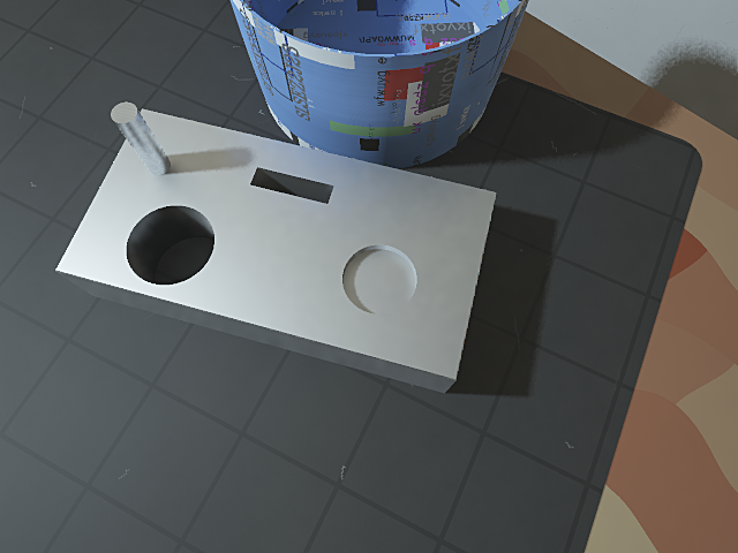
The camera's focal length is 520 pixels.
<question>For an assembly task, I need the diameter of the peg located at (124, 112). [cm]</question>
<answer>about 1.2 cm</answer>
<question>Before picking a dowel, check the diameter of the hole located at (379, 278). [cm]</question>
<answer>about 3.7 cm</answer>
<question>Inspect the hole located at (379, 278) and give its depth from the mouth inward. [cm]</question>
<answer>about 0.5 cm</answer>
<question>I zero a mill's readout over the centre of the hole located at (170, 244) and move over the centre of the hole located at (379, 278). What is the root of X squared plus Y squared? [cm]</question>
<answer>about 10.8 cm</answer>
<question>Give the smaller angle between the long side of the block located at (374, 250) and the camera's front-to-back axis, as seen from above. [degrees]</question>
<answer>about 75°</answer>
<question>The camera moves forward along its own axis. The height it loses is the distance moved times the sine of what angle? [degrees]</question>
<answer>about 69°</answer>
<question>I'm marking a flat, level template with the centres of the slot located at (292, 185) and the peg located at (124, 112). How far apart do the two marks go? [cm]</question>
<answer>about 7.3 cm</answer>
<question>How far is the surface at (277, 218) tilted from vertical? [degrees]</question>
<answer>about 90°</answer>
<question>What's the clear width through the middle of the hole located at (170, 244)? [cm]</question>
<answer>about 4.5 cm</answer>
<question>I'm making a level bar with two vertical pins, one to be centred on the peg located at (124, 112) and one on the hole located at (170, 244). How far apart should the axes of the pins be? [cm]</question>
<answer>about 4.8 cm</answer>
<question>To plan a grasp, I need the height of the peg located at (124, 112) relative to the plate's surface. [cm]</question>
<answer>about 4.3 cm</answer>
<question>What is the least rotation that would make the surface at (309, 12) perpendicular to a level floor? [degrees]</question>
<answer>about 90°</answer>
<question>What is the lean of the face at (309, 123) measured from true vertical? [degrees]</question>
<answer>about 3°</answer>
